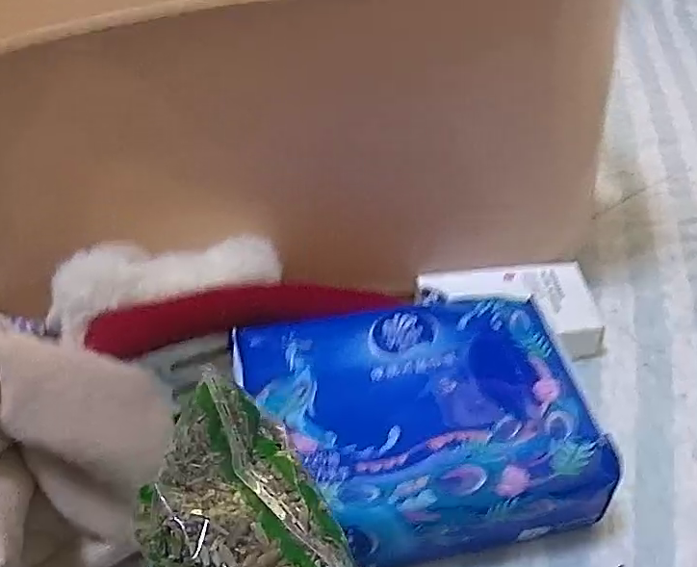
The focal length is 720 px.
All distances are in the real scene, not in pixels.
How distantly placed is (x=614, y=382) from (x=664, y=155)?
17.3 centimetres

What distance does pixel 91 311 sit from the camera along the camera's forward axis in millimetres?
198

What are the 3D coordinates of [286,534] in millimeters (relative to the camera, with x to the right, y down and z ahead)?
(-9, 37, 102)

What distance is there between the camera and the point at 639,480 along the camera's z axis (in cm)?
19.6

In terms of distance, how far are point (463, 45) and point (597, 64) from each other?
0.046 m

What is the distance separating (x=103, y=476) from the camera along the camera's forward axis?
16.4cm

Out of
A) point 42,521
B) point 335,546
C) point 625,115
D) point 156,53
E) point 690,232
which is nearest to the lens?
point 335,546

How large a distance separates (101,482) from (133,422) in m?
0.017

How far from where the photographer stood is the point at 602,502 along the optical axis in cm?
17.2

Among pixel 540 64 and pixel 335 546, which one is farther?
pixel 540 64

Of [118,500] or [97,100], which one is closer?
[118,500]

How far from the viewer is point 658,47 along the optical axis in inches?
18.88

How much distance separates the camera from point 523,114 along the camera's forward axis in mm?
212

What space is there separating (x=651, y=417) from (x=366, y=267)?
106 mm

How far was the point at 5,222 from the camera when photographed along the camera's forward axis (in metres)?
0.221

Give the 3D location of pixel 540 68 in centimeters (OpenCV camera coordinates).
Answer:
(5.7, -6.6, 20.3)

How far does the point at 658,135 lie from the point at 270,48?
254 millimetres

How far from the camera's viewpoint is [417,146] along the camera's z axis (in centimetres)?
21.7

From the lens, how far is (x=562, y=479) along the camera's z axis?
0.165 m

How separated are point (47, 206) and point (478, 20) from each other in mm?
143

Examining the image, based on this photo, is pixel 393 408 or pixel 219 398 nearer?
pixel 219 398

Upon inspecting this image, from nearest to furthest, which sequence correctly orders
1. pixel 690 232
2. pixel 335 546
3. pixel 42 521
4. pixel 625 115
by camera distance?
1. pixel 335 546
2. pixel 42 521
3. pixel 690 232
4. pixel 625 115

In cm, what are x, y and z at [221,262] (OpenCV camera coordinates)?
(-3.8, -0.7, 21.9)
